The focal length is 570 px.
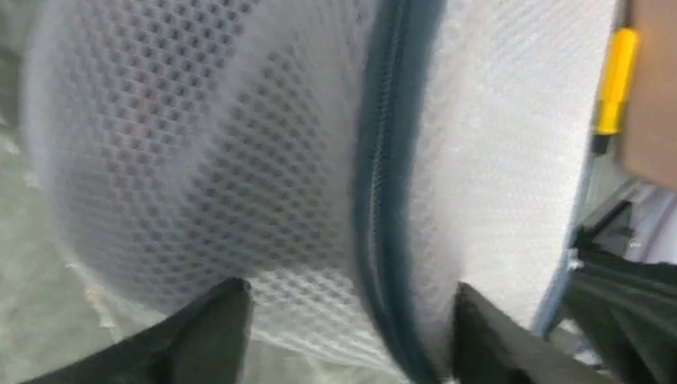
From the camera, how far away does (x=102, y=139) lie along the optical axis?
0.436 feet

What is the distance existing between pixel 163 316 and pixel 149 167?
0.04m

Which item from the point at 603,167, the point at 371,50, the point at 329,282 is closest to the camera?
the point at 371,50

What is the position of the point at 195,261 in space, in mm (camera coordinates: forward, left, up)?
(134, 33, -16)

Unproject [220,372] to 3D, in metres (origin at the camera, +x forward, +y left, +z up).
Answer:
(0.132, 0.027, -0.042)

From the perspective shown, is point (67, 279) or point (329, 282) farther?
point (67, 279)

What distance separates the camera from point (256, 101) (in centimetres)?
12.5

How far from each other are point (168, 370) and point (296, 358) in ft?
0.74

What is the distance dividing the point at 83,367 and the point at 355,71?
7.2 cm

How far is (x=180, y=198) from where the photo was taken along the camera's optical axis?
13.1 centimetres

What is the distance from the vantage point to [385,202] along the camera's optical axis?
11.7 cm

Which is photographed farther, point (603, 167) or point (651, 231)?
point (651, 231)

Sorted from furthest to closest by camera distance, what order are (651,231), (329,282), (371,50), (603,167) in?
(651,231) > (603,167) > (329,282) > (371,50)

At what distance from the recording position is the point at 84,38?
13.1 centimetres

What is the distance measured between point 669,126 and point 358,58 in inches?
16.71

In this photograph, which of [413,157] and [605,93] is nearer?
[413,157]

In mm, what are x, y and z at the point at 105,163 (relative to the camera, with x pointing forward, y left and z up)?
(134, 54, 6)

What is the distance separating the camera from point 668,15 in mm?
411

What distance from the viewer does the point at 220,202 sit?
0.13m

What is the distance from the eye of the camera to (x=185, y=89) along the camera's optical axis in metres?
0.13

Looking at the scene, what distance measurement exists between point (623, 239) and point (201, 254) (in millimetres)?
528

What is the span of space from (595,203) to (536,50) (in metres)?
0.40

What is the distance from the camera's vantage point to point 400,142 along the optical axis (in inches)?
4.49
